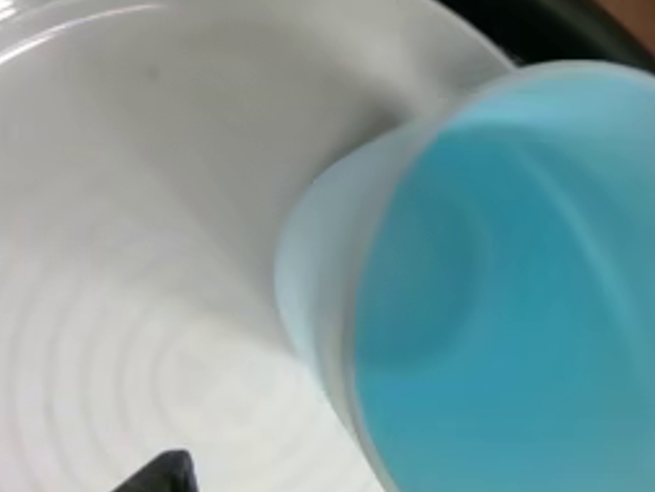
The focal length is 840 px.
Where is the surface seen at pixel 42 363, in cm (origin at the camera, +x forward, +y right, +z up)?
(18.7, -5.9, -2.4)

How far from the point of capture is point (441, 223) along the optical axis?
8.01 inches

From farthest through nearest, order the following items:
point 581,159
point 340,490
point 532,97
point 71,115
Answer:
point 340,490 → point 71,115 → point 581,159 → point 532,97

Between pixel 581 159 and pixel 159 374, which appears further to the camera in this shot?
pixel 159 374

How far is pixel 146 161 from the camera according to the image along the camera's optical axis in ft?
0.618

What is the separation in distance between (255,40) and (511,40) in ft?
0.200

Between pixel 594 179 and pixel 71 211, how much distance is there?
0.109 metres

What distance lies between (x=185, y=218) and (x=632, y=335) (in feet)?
0.325

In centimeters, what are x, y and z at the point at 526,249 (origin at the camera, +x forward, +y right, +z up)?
(18.8, 4.6, -0.1)

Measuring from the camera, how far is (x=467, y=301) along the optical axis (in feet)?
0.675

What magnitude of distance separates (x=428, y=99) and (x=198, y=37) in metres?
0.054

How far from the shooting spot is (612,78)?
0.393 ft

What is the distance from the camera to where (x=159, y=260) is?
191 millimetres

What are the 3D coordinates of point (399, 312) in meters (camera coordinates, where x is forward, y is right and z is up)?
(0.203, 0.018, -0.016)

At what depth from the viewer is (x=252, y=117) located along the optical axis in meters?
0.192

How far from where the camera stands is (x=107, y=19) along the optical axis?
17.8cm

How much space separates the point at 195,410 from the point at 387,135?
7.6cm

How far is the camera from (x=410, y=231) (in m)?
0.203

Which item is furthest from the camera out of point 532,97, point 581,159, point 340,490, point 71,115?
point 340,490

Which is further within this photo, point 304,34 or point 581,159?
point 304,34

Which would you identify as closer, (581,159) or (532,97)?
(532,97)

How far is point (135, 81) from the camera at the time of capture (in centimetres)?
18.5

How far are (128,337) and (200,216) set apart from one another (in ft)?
0.100
